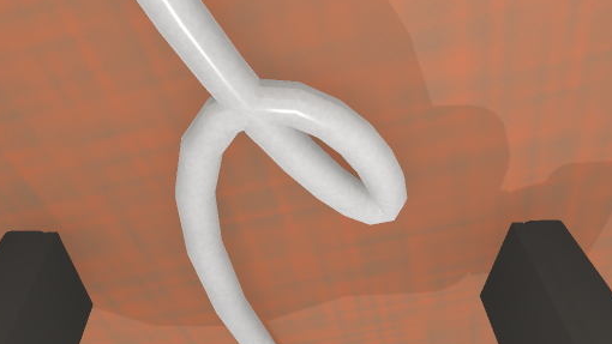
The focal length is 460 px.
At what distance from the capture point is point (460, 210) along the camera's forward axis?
0.299 ft

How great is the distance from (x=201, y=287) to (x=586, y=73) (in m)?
0.083

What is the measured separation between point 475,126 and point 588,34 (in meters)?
0.021

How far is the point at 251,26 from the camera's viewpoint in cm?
6.4

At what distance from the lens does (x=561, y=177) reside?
0.088 m

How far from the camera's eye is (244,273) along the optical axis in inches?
3.90

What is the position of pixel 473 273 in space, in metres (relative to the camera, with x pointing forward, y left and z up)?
(0.105, -0.037, -0.023)

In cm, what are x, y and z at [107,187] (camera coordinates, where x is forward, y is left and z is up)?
(8.1, 3.5, -0.3)

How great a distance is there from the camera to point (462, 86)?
0.073 meters

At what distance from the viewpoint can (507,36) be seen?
0.068 metres

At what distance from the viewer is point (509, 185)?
0.288ft

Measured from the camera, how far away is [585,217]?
0.312 ft

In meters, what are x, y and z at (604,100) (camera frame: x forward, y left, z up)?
(0.077, -0.049, 0.012)

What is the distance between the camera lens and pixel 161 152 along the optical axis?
77 millimetres
